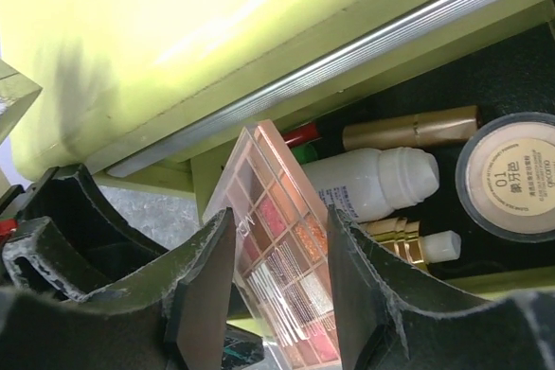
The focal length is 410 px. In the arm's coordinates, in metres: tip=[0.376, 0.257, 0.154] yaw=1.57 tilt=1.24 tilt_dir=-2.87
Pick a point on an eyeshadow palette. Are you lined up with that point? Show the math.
Eyeshadow palette: pixel (267, 191)
Spot straight below the gripper: (295, 220)
Error right in the image ≈ -0.011 m
Error up in the image ≈ 0.012 m
Image right, in the arm's axes = (cos(yaw), sin(yaw)) = (cos(1.57), sin(1.57)) = (0.001, 1.000)
Image up, in the arm's axes = (-sin(yaw), cos(yaw)) = (-1.000, 0.001)
Move = error right * image right + error up * image up = -0.011 * (0.001, 1.000) + 0.012 * (-1.000, 0.001) = (-0.012, -0.011) m
Goal = tip + move = (0.376, 0.257) + (-0.012, -0.011) = (0.364, 0.246) m
Distance to move = sqrt((-0.012)^2 + (-0.011)^2) = 0.016 m
Lined up (within 0.02 m)? 0.016 < 0.02, so yes
